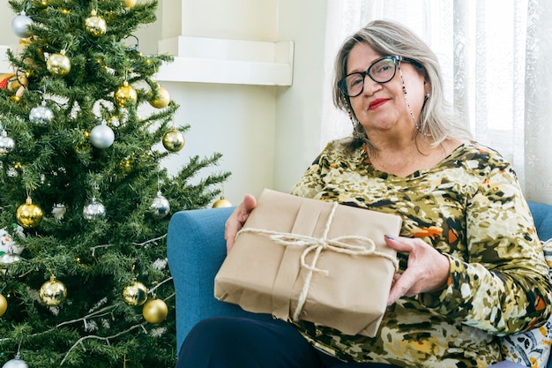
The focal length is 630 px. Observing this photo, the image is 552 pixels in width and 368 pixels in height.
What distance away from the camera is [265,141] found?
9.84ft

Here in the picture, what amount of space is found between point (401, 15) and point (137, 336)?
1333mm

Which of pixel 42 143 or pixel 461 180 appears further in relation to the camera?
pixel 42 143

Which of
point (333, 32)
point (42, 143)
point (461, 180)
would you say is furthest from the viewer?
point (333, 32)

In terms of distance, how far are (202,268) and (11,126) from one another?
638 millimetres

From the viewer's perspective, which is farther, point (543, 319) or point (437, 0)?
point (437, 0)

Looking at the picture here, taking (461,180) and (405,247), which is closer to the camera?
(405,247)

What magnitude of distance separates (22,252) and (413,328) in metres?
1.13

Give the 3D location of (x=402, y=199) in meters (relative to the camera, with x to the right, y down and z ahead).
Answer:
(0.28, 0.03, 1.40)

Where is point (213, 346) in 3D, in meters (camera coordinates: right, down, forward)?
(-0.12, 0.32, 1.24)

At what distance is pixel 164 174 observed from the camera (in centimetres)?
187

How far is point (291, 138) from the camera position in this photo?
2.88 m

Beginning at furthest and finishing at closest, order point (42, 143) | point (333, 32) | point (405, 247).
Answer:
point (333, 32) > point (42, 143) > point (405, 247)

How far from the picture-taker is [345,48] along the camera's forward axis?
1.60 m

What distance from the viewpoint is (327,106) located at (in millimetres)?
2482

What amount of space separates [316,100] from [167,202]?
1.08 meters

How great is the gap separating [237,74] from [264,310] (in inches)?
68.6

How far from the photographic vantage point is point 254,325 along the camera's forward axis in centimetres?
132

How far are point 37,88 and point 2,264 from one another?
1.62ft

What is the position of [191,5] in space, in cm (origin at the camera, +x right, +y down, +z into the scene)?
(-37, -78, 274)

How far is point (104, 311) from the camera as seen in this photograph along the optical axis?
6.10ft

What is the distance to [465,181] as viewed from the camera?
1.37 m

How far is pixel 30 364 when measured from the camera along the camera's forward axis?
169 cm
